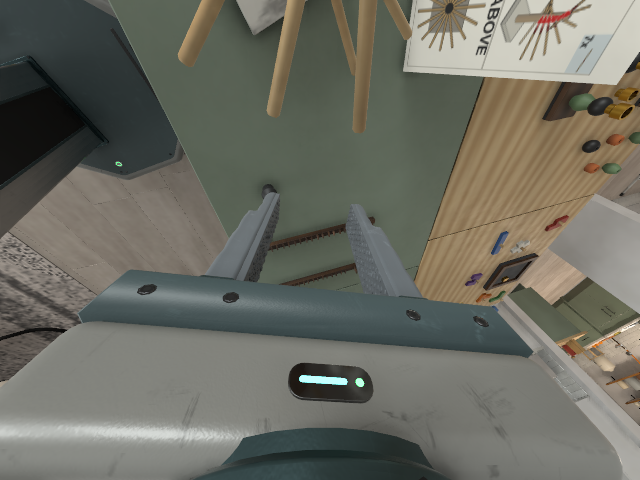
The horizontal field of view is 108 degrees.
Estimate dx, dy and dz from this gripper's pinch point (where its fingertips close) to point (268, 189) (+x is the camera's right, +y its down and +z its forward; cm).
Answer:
(-11.0, -8.8, 31.4)

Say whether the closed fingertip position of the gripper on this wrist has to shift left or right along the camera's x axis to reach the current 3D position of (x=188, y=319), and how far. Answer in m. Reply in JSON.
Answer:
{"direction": "left", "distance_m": 0.030}

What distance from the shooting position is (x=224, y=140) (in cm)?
45.6

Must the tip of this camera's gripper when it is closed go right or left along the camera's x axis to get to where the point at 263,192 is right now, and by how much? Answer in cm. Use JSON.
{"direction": "left", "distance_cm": 12.2}

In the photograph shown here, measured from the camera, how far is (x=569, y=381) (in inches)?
108.47

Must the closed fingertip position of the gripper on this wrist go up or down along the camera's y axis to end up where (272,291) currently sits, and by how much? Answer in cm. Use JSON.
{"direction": "down", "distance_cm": 4.2}

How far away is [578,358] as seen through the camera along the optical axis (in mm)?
5557

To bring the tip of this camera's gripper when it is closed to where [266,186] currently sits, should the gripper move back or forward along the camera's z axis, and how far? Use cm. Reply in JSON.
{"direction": "forward", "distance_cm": 32.8}

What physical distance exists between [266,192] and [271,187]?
18mm

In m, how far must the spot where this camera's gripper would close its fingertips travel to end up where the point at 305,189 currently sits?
0.39

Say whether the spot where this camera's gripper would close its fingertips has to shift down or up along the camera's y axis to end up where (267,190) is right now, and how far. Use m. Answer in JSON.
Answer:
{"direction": "up", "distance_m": 0.085}

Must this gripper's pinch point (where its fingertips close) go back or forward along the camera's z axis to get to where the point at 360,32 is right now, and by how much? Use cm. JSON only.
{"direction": "back", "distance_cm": 7.0}

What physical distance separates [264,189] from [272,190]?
0.059 ft

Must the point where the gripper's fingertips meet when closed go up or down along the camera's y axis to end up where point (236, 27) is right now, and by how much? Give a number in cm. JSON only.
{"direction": "up", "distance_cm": 30.1}

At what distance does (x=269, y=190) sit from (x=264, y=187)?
2.4 centimetres

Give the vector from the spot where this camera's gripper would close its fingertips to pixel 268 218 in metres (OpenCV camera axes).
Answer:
(-0.028, 0.012, -0.056)

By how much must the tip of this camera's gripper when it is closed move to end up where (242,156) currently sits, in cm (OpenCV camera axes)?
(-15.7, -15.0, 27.9)

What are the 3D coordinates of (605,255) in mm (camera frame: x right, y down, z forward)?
(2661, 144, 2159)

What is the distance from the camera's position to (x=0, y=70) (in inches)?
22.33

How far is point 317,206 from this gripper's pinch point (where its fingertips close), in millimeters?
425
